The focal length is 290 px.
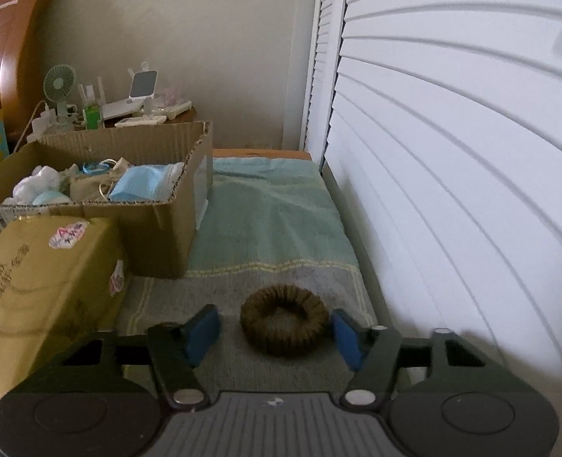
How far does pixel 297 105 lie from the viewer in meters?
0.812

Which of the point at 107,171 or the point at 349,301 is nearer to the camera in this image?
the point at 349,301

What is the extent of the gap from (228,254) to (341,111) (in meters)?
0.227

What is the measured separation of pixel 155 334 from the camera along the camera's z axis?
0.085 m

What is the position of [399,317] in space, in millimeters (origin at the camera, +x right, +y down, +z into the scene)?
(78, 57, 174)

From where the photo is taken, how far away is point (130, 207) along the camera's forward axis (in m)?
0.147

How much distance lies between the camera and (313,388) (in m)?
0.129

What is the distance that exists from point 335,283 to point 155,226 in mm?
120

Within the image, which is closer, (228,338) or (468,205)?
(468,205)

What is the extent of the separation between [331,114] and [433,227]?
27.5 cm

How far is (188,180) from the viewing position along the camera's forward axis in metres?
0.185

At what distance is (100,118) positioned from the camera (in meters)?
0.611

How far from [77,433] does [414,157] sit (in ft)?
0.646

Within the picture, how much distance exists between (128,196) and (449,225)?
188 mm

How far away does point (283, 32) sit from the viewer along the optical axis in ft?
2.276

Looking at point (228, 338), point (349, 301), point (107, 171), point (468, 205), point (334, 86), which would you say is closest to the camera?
point (468, 205)

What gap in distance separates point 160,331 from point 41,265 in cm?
8.2

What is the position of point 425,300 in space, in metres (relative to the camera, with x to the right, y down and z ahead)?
(0.082, 0.040, 0.146)

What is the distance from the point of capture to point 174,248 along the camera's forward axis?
0.561 feet

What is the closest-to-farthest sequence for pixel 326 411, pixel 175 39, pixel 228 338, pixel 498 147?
pixel 326 411
pixel 498 147
pixel 228 338
pixel 175 39

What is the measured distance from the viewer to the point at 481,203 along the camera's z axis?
4.13 inches

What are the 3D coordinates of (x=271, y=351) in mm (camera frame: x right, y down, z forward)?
(-5, 63, 140)
